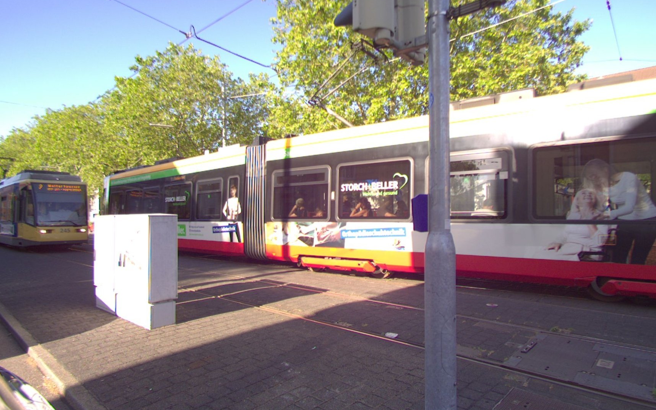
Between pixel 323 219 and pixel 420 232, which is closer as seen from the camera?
pixel 420 232

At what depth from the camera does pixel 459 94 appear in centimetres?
190

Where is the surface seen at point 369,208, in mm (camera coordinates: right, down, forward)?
(896, 73, 8142)

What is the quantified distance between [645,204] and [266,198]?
25.2ft

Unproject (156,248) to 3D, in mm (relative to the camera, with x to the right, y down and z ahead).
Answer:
(-2121, 529, 4778)

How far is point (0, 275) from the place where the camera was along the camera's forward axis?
10.0 m

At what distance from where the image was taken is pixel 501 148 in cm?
650

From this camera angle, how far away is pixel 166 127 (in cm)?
3111

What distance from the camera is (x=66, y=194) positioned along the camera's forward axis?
1710 cm

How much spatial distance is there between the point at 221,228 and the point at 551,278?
845cm

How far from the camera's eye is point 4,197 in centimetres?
1802

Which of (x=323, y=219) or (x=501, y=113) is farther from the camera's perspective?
(x=323, y=219)

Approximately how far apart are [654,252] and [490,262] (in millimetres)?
2210

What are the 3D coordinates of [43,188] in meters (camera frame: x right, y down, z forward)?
(-12.07, -0.67, 16.52)

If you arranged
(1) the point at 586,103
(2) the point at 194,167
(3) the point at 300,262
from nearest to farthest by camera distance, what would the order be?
1. (1) the point at 586,103
2. (3) the point at 300,262
3. (2) the point at 194,167

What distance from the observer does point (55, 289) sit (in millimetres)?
7640

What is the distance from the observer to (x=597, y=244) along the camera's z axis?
562 cm

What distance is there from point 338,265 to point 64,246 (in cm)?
1404

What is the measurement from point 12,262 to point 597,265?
16.4m

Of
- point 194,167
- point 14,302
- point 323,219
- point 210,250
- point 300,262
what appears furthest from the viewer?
point 194,167

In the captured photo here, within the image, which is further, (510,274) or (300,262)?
(300,262)

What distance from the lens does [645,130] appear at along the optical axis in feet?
17.5

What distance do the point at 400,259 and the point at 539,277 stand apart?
2.46 metres
